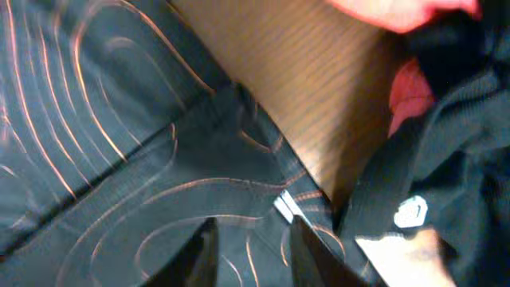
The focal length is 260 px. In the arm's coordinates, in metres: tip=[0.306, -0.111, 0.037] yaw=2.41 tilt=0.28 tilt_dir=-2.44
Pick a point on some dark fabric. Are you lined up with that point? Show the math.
Dark fabric: pixel (441, 162)
Going straight down, the gripper lands at: (249, 191)
Offset right in the image ≈ 0.086 m
Offset up in the image ≈ 0.023 m
Image right, in the arm's axes = (cos(yaw), sin(yaw)) = (cos(2.41), sin(2.41)) = (-0.744, 0.668)
Image up, in the arm's axes = (-sin(yaw), cos(yaw)) = (-0.668, -0.744)
Move = offset right × image right + offset up × image up = 0.086 × (-0.744, 0.668) + 0.023 × (-0.668, -0.744) = (-0.079, 0.040) m
New position = tip + move = (0.306, -0.111) + (-0.079, 0.040) = (0.227, -0.071) m
Distance to move = √((-0.079)² + 0.040²) = 0.089 m
Lined up (within 0.02 m)? 0.089 ≥ 0.02, so no
